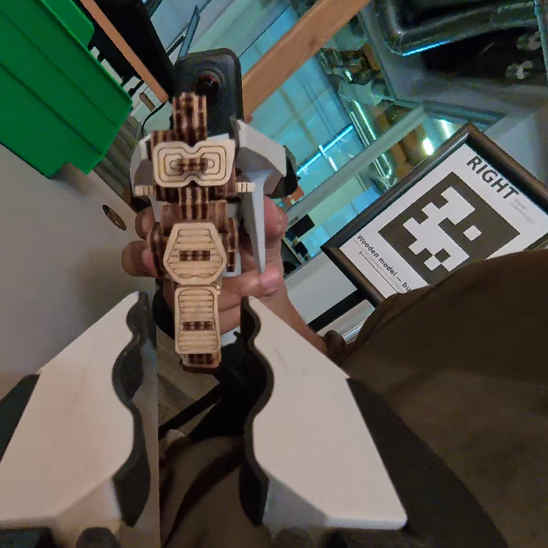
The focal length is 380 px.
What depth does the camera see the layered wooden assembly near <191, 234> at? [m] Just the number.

0.117

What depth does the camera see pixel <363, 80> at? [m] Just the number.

5.427

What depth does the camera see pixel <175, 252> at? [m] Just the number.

0.117

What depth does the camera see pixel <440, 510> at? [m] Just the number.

0.066

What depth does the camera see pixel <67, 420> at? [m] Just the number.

0.070

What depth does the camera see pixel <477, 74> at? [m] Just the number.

3.615

